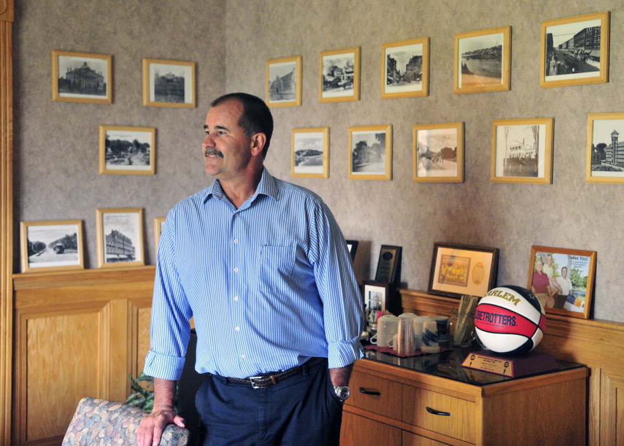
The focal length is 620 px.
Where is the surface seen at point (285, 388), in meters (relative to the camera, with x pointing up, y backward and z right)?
(-0.50, -1.89, -0.08)

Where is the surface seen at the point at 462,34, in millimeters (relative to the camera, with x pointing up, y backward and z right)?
(895, -2959, 716)

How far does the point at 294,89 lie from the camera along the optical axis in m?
3.75

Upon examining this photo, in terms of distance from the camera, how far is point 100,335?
3.75 metres

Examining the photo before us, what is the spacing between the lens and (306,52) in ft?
12.1

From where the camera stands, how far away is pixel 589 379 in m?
2.55

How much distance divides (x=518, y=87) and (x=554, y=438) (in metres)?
1.49

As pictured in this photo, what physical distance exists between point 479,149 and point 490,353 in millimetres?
993

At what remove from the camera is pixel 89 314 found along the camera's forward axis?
3725 millimetres

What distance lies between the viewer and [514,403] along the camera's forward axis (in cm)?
230

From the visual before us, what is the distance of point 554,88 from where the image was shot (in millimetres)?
2678

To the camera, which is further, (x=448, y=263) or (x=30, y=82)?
(x=30, y=82)

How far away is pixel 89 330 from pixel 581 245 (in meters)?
2.76

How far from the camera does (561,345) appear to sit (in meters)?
2.62

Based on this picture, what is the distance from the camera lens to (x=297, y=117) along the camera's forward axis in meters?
3.76

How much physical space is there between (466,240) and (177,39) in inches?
89.9

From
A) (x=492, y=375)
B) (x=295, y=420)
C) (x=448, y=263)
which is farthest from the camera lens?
(x=448, y=263)

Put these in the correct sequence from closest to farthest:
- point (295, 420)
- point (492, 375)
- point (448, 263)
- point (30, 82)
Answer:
1. point (295, 420)
2. point (492, 375)
3. point (448, 263)
4. point (30, 82)

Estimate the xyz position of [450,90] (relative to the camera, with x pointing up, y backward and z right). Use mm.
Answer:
(646, -3043, 678)

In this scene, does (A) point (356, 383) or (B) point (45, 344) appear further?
(B) point (45, 344)

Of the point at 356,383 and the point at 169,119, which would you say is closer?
the point at 356,383

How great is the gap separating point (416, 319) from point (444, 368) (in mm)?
346

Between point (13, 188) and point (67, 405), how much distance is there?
1.30 meters
